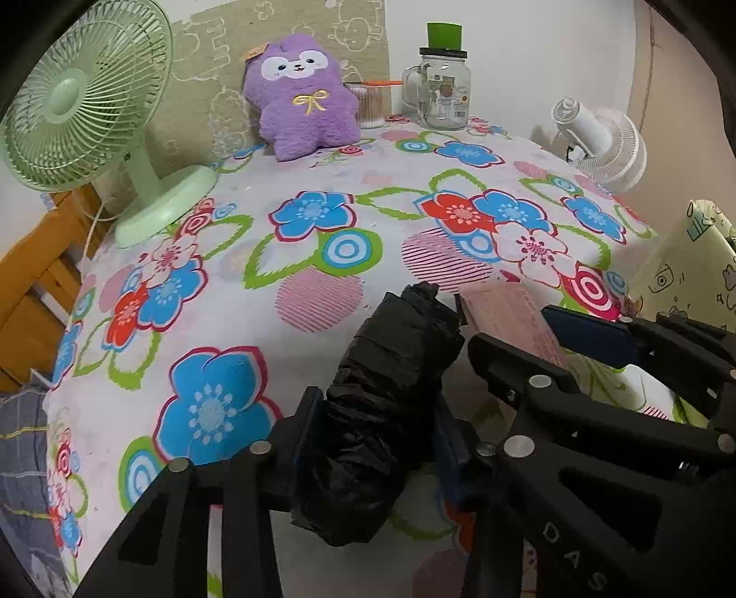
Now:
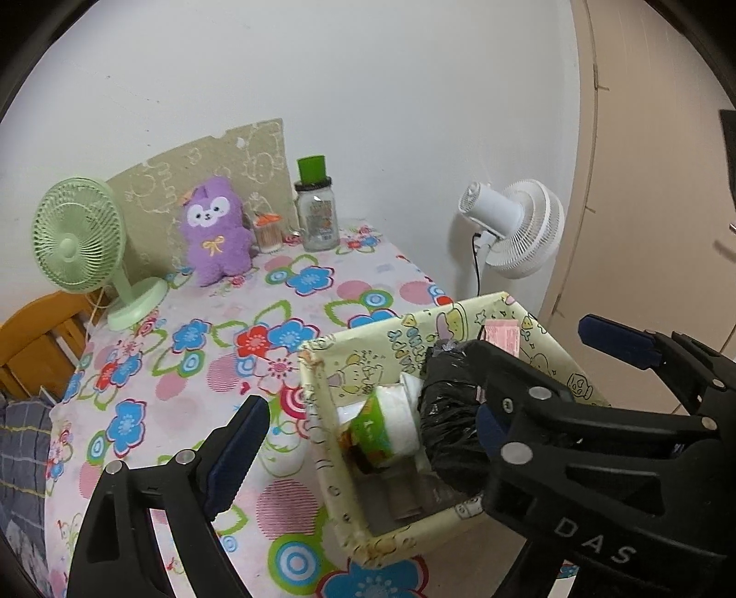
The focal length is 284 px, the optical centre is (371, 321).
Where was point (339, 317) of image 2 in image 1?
[547, 195]
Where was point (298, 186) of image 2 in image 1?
[426, 50]
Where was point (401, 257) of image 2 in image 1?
[545, 150]
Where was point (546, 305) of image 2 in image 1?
hidden
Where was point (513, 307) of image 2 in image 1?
[721, 216]
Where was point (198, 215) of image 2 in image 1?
[282, 66]
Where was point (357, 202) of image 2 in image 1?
hidden
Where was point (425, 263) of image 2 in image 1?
hidden
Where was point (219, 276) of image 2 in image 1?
[315, 145]
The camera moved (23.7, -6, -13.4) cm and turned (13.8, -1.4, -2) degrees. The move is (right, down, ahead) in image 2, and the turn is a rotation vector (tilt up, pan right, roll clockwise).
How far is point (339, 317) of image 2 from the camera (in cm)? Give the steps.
In image 1: (547, 195)
Lens distortion: too large to triangulate
Estimated depth: about 38.6 cm
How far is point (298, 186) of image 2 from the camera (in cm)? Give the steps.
In image 1: (426, 50)
Lens distortion: too large to triangulate
Estimated depth: about 46.8 cm
